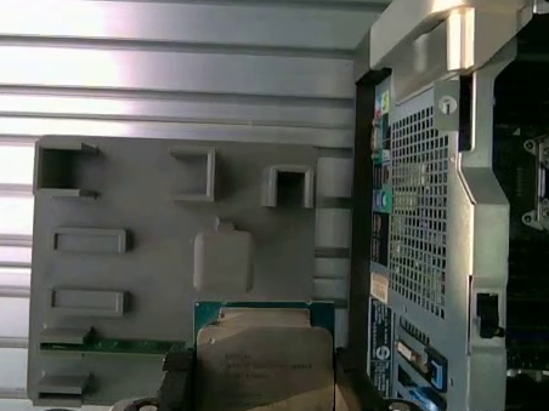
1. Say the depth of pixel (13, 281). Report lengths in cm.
36.6
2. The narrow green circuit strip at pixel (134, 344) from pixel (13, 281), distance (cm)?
10.9
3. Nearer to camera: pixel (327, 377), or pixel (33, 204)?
pixel (327, 377)
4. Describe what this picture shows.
A gripper at the bottom holds a processor chip above a grey fixture on a ridged metal surface, with an open metal computer case on the right.
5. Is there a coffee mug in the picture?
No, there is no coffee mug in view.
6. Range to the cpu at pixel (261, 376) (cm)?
15.3
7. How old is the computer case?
The photo can't show how old the case is, so I can't tell.
